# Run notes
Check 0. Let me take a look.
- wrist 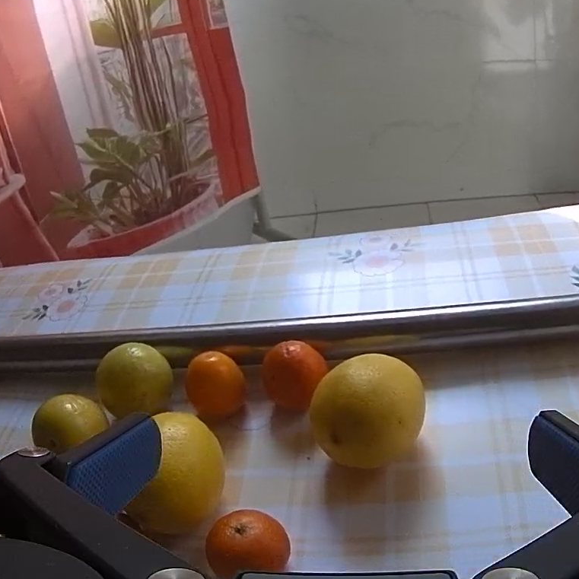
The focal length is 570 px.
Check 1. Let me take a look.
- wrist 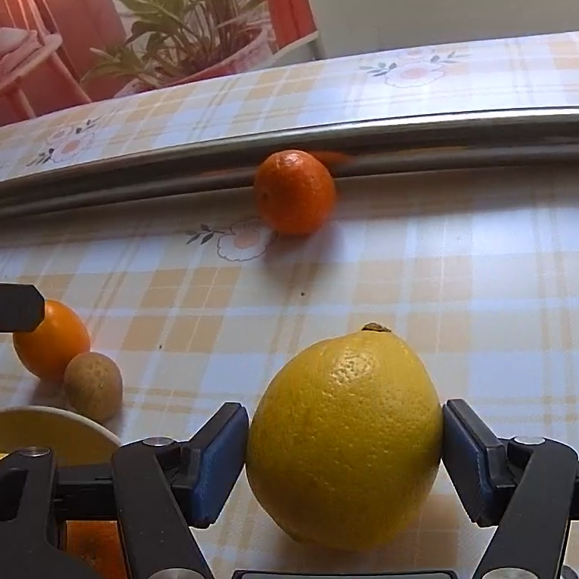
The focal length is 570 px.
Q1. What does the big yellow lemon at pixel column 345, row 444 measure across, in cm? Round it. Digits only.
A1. 5

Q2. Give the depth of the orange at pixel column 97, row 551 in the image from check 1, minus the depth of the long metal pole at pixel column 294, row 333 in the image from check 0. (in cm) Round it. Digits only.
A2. -21

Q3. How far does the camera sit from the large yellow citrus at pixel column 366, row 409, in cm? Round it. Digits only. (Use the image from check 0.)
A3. 26

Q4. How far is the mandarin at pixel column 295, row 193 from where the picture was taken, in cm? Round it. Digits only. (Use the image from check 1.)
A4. 25

